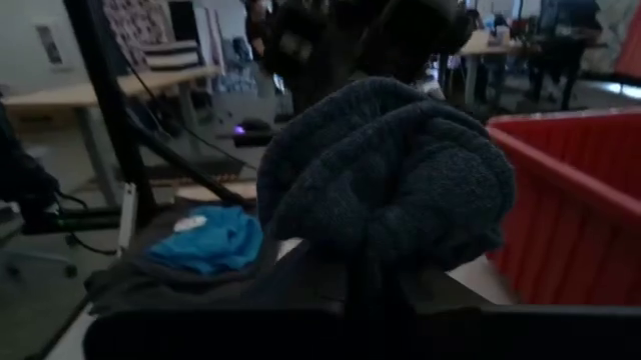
Q1. To centre the blue garment near [210, 249], which direction would be counterproductive to pan, right or left?
A1. right

Q2. When carrying the cloth near [386, 176] past obstacles, does the arm need less clearance than with the blue garment near [210, 249]?
A2. yes

Q3. Would a sticker reading 'bigger of the pair' be misplaced if it went on the cloth near [386, 176] rather than the blue garment near [210, 249]?
A3. yes

